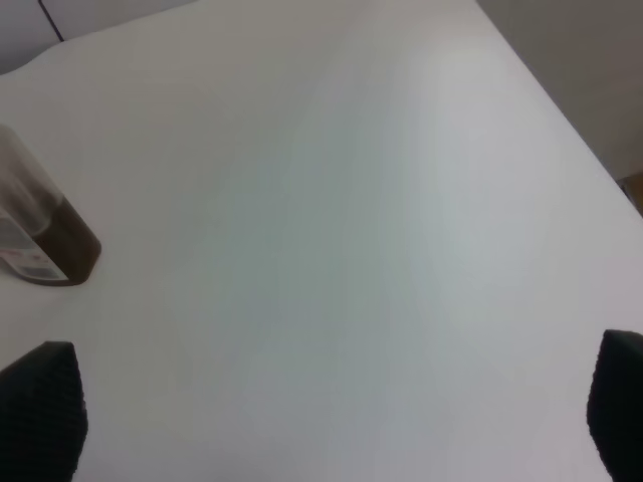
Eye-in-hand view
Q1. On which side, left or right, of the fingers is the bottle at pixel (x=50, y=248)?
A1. Left

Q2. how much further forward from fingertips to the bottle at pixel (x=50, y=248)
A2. About 24.9 centimetres

